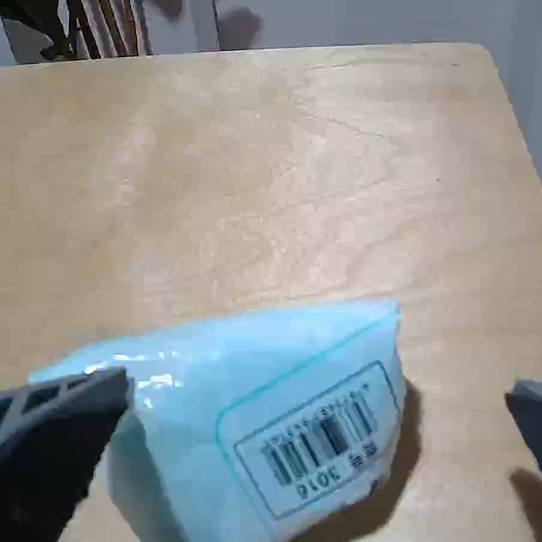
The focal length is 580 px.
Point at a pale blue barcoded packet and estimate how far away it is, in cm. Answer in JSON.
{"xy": [259, 425], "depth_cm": 12.1}
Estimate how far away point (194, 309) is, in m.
0.20
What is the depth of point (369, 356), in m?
0.13
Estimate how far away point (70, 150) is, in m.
0.31
